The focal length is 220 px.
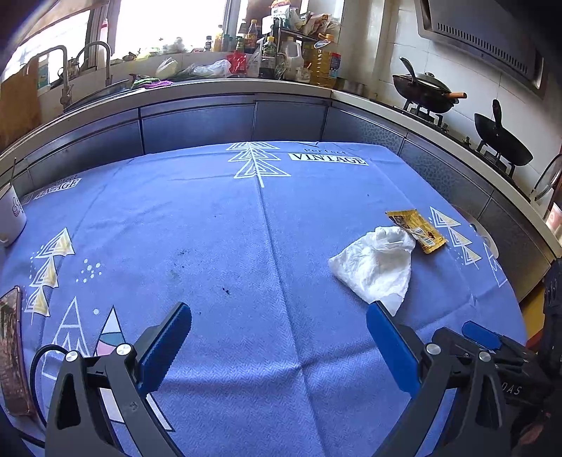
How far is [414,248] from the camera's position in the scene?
248mm

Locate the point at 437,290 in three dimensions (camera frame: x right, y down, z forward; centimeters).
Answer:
(19.3, 5.9, 20.4)

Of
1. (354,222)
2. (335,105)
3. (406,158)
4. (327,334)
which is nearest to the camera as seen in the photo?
(327,334)

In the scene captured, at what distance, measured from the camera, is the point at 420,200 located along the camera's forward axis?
34.3 cm

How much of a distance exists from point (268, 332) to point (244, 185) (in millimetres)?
207

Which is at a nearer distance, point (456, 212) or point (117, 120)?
point (456, 212)

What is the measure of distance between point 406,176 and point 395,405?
44.7 cm

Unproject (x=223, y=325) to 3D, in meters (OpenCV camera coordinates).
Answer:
(-0.043, 0.066, 0.158)

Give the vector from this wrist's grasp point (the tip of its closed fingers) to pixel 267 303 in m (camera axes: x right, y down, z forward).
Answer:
(-0.009, 0.018, 0.046)

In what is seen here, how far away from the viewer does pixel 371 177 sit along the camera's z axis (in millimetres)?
368

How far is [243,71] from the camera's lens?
2.775 ft

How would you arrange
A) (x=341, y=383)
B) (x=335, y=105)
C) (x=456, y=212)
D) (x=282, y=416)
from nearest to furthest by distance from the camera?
(x=282, y=416) → (x=341, y=383) → (x=456, y=212) → (x=335, y=105)

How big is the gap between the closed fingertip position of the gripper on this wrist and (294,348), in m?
0.05

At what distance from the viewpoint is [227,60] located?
0.74 m

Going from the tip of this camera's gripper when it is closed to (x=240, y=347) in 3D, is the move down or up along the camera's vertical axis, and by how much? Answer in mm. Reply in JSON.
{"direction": "down", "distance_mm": 45}

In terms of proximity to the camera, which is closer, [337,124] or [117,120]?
[117,120]

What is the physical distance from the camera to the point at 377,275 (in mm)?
206

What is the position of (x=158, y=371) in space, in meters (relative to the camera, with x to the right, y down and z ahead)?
(-0.049, 0.053, 0.066)

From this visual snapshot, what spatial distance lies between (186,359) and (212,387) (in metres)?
0.03

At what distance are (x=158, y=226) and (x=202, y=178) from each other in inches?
4.58

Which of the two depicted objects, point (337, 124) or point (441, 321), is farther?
point (337, 124)

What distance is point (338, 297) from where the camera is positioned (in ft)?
0.62

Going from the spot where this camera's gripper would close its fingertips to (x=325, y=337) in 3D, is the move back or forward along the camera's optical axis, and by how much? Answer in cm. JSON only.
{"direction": "forward", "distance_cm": 3.0}

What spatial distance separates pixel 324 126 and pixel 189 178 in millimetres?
807

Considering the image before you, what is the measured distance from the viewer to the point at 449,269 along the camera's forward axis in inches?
9.03

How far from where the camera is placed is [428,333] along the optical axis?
0.17 metres

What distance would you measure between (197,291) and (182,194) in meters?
0.15
